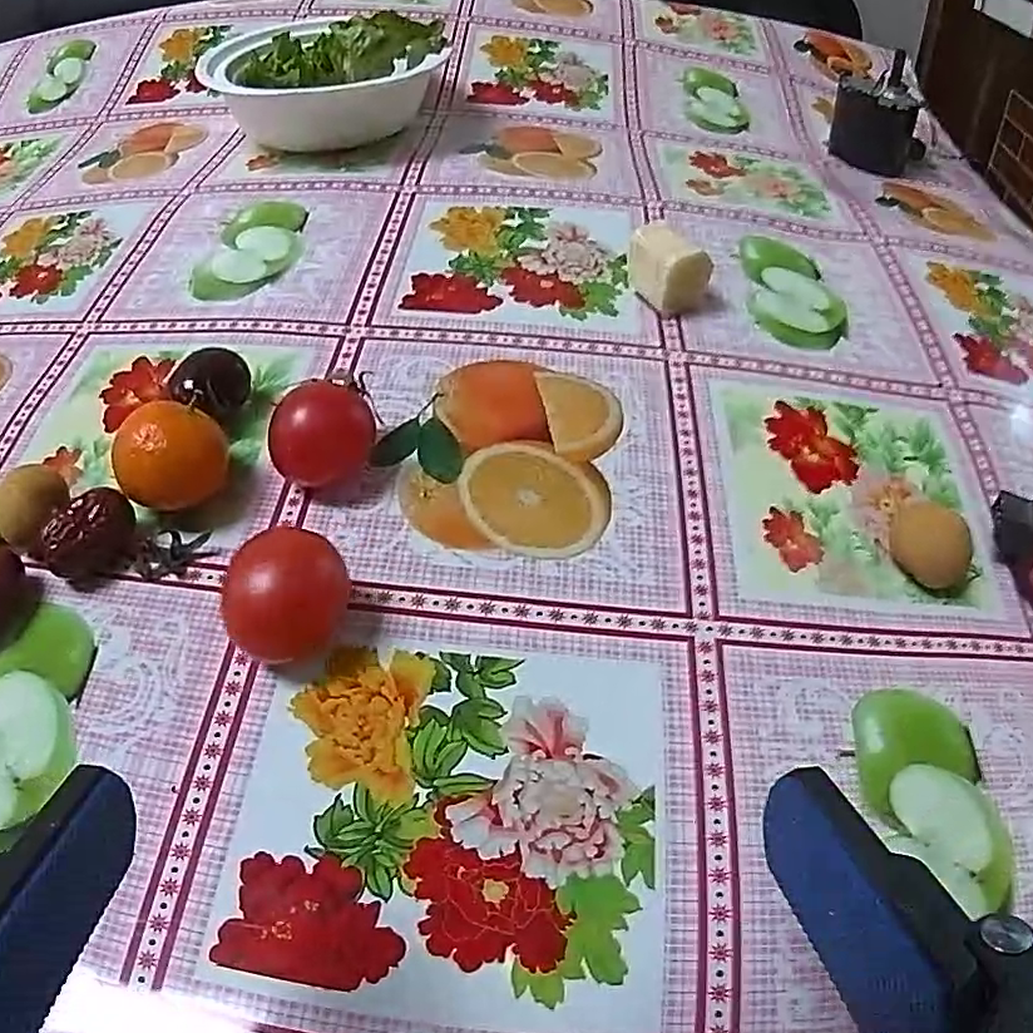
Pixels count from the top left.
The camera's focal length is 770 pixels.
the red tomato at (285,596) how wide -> Best guess: 0.030 m.
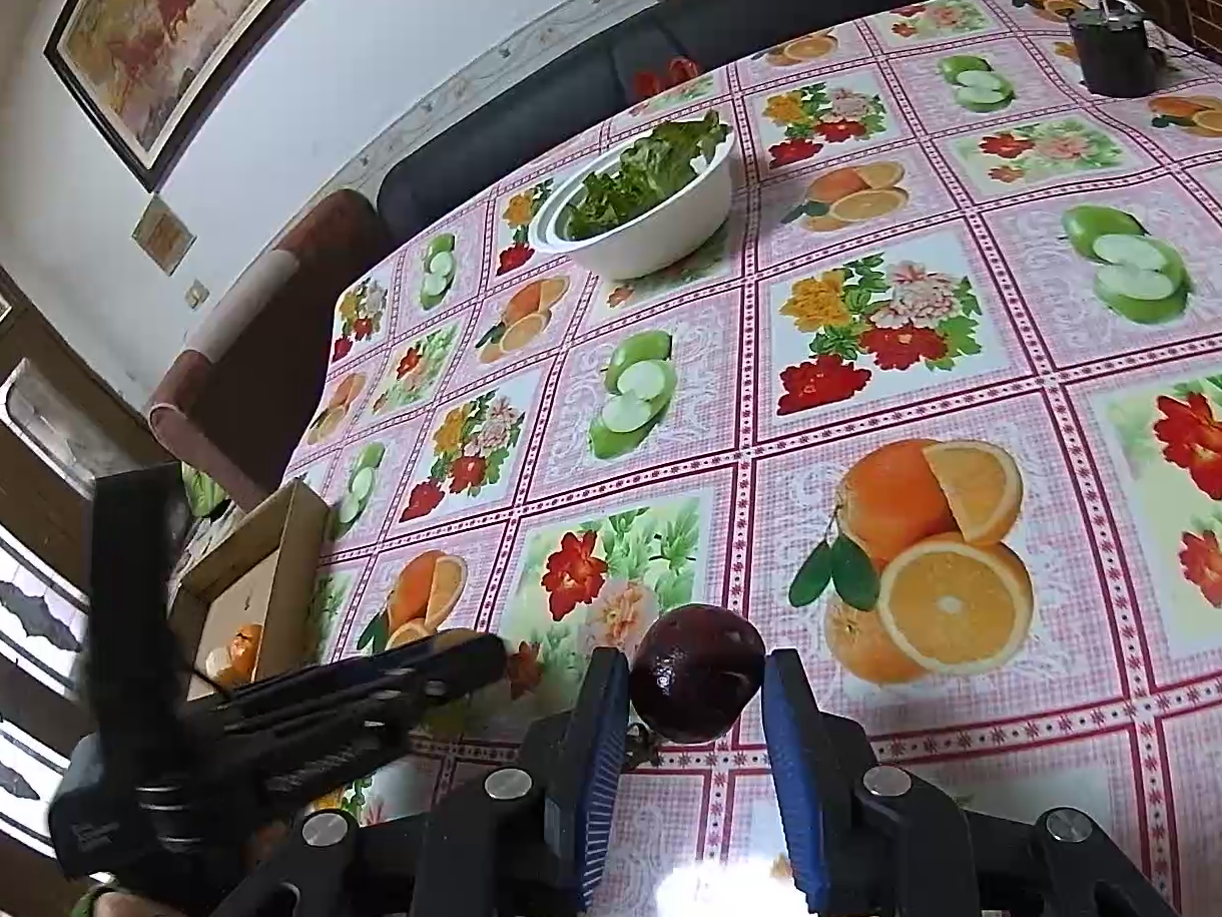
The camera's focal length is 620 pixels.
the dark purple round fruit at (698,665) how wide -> Best guess: 0.025 m.
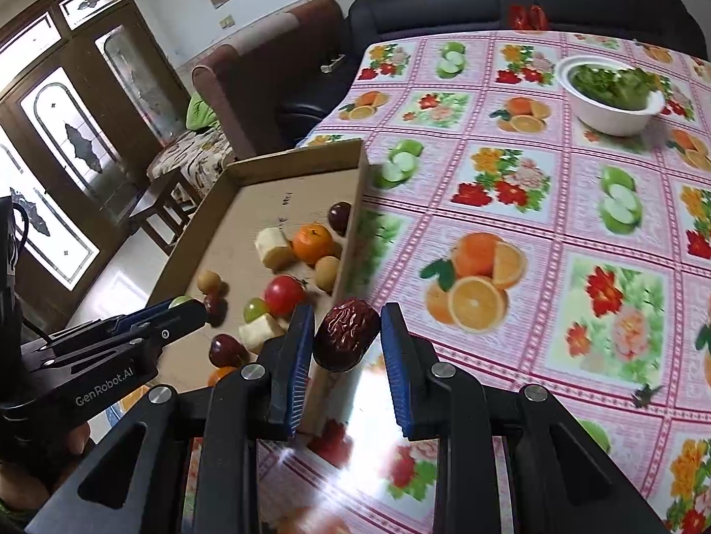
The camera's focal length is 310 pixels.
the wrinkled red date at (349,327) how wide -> Best guess: 0.021 m.
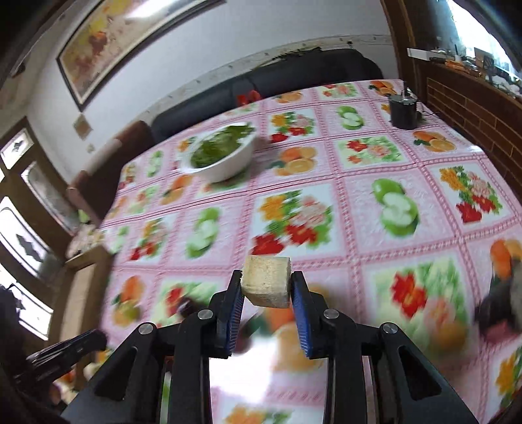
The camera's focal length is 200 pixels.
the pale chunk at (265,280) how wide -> Best guess: 0.027 m.
